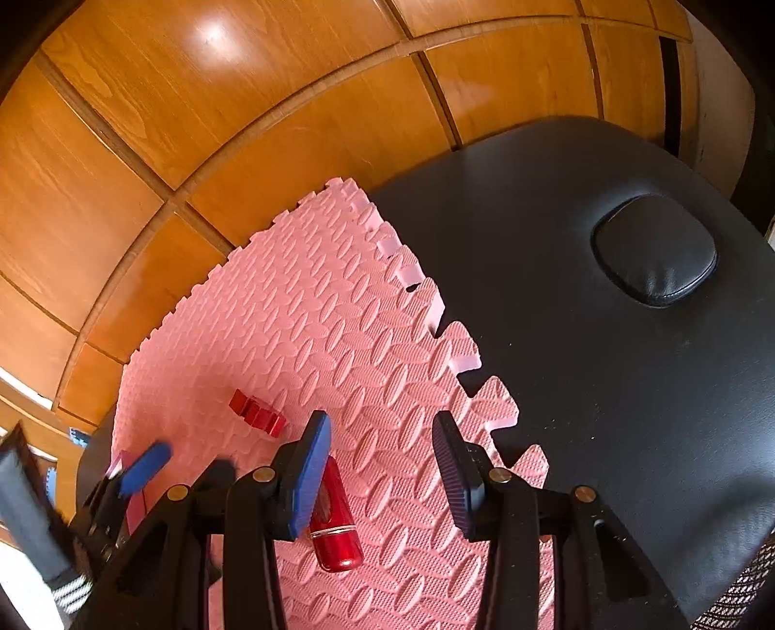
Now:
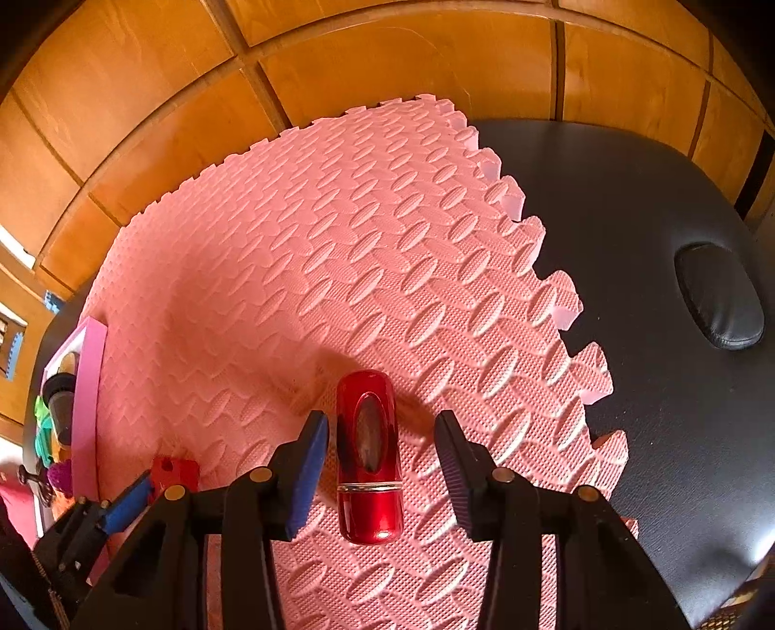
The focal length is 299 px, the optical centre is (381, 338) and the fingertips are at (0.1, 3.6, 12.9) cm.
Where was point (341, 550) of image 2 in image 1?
[335, 582]
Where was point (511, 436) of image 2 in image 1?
[429, 477]
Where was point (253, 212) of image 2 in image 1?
[223, 341]
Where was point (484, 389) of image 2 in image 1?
[402, 445]
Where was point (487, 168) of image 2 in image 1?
[385, 244]
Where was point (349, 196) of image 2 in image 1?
[286, 312]
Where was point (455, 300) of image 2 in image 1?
[370, 381]
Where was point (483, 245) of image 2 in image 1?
[386, 325]
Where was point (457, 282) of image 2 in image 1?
[370, 365]
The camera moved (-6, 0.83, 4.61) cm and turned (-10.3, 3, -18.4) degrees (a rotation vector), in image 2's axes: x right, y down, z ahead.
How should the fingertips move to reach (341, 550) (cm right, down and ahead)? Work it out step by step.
Same point in image 1: (335, 582)
Lens distortion: too large to triangulate
Depth by eye ≈ 11.3 cm
Right of the camera ≈ -1.9 cm
Down from the camera ≈ 9.9 cm
From the fingertips = (right, down, depth) - fingertips = (-1.9, 9.9, 11.3) - (0.1, 3.6, 12.9) = (-2.0, 6.3, -1.6) cm
Is that point where the fingertips would close? no
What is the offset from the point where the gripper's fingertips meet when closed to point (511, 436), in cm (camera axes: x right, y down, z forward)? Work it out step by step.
Same point in image 1: (429, 477)
Lens distortion: too large to triangulate
Depth by eye ≈ 11.9 cm
Right of the camera ≈ 5.8 cm
Down from the camera ≈ 4.4 cm
From the fingertips = (right, down, depth) - fingertips = (5.8, 4.4, 11.9) - (0.1, 3.6, 12.9) = (5.7, 0.8, -1.0) cm
Is that point where the fingertips would close? no
